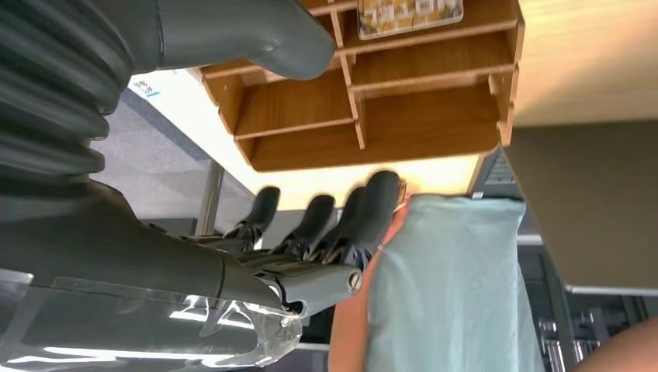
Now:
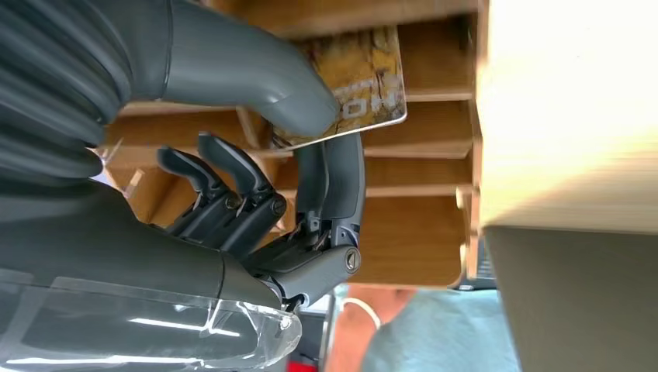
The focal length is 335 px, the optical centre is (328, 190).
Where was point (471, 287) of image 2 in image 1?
[480, 195]
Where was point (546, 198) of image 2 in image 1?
[552, 94]
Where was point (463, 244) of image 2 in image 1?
[499, 121]
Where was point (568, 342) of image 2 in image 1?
[574, 203]
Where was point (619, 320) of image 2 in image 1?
[613, 184]
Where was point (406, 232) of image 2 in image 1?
[448, 117]
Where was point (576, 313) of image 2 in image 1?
[580, 183]
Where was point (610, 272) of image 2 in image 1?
[606, 152]
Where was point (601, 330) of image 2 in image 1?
[599, 192]
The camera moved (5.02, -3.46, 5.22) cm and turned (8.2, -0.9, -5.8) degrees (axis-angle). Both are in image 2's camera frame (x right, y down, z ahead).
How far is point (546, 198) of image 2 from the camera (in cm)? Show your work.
In image 1: (552, 94)
Lens distortion: small
With the camera's turn undone = (552, 94) rotated by (-8.2, 0.9, 5.8) degrees = (560, 166)
Shift in y = 166 - 198 = -32 px
Pixels from centre = 166 - 190 = -24 px
Depth = (focal length * move down - pixels from centre * move ahead) / shift = (335 * (-3.46) - (-24) * 5.22) / (-32) = (-1159.1 - (-125.28)) / (-32) = -1033.82 / (-32) = 32.3 cm
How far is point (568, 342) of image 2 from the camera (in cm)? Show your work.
In image 1: (574, 203)
Lens distortion: small
With the camera's turn undone = (574, 203) rotated by (-8.2, 0.9, 5.8) degrees = (583, 278)
Shift in y = 278 - 342 = -64 px
Pixels from centre = 278 - 190 = 88 px
Depth = (focal length * move down - pixels from centre * move ahead) / shift = (335 * (-3.46) - 88 * 5.22) / (-64) = (-1159.1 - 459.36) / (-64) = -1618.46 / (-64) = 25.3 cm
